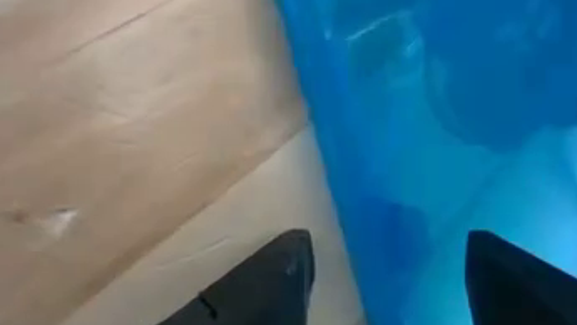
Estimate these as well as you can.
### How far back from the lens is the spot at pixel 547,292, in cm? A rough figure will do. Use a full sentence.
The estimated depth of the spot at pixel 547,292 from the camera is 7 centimeters.

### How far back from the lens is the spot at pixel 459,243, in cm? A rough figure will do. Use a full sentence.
The estimated depth of the spot at pixel 459,243 from the camera is 14 centimeters.

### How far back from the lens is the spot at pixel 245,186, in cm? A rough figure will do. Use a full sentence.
The estimated depth of the spot at pixel 245,186 from the camera is 12 centimeters.

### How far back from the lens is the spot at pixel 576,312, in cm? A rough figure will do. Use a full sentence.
The estimated depth of the spot at pixel 576,312 from the camera is 7 centimeters.

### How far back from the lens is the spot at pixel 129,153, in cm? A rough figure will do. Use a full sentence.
The estimated depth of the spot at pixel 129,153 from the camera is 11 centimeters.

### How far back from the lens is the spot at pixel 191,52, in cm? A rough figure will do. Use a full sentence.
The estimated depth of the spot at pixel 191,52 from the camera is 11 centimeters.

